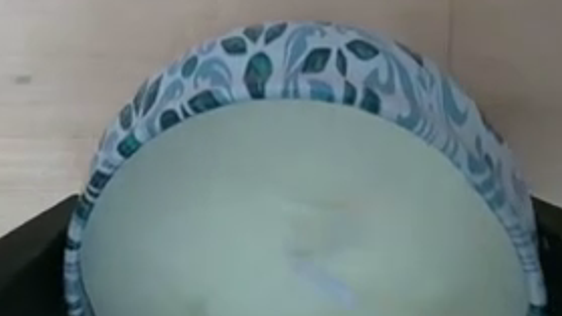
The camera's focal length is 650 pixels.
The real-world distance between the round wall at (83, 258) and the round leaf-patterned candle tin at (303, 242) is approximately 1 in.
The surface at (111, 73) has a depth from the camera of 4 in.
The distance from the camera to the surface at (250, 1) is 4 in.
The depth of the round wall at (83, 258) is 3 in.
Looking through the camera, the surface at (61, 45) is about 4 in away.
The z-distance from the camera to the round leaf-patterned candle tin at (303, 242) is 3 in.
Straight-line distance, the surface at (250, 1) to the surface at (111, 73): 1 in.
